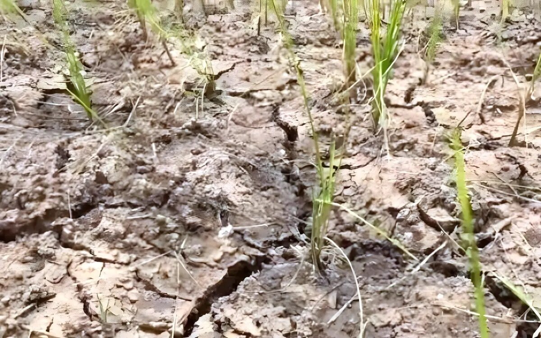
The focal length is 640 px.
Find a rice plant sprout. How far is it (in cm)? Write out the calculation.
Pixel: (433, 41)
Edges: (424, 83), (439, 10)
Apparent size = √((439 − 424)² + (83 − 10)²) = 75 px
Actual size ≈ 17.0 cm
Distance = focal length × actual size ÷ apparent size = 640 × 17.0 ÷ 75 = 145.1 cm
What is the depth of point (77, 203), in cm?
121.7
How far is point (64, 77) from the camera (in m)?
1.417
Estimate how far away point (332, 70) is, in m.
1.440
